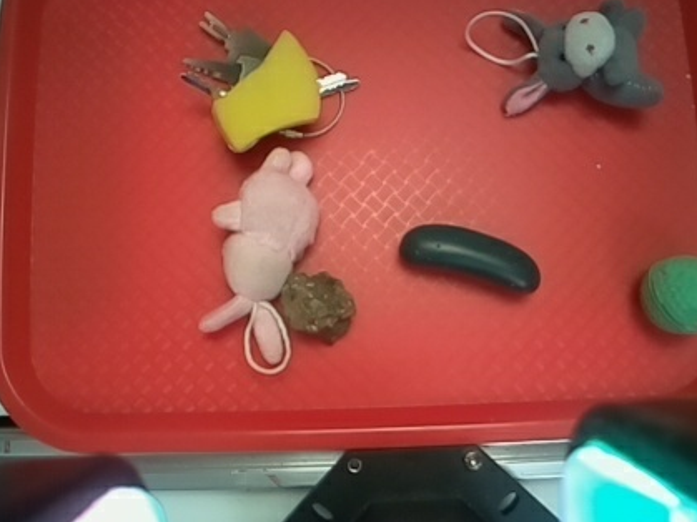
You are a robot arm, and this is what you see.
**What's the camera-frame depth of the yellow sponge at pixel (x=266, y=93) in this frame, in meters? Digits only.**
0.287

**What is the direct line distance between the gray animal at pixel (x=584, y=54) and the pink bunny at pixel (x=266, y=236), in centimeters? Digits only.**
19.4

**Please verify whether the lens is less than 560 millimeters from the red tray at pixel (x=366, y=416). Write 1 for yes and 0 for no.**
1

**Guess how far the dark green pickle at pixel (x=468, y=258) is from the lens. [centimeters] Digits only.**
28.2

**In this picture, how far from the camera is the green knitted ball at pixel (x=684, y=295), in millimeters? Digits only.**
270

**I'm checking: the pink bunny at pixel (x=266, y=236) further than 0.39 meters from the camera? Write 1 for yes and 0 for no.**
0

